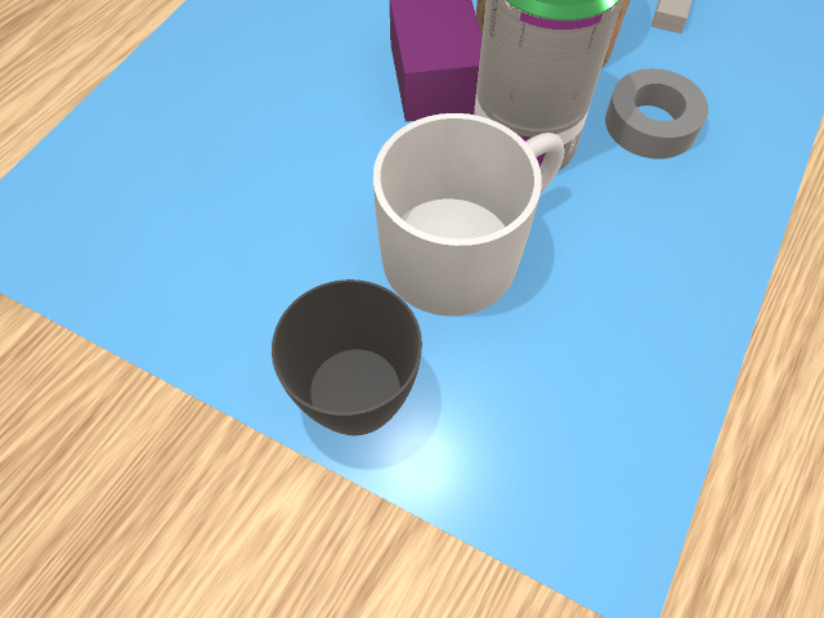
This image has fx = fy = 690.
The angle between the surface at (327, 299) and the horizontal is 84°.
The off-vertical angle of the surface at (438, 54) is 90°.
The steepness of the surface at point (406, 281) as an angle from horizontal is 88°.
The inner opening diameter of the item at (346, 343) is 6.3 cm.
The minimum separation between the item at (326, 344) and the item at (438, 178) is 2.5 cm.
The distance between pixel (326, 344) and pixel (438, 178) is 11.6 cm.
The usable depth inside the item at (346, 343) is 5.3 cm.
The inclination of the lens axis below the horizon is 61°.
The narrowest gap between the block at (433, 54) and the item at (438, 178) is 6.6 cm.
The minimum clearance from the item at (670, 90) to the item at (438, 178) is 6.7 cm.
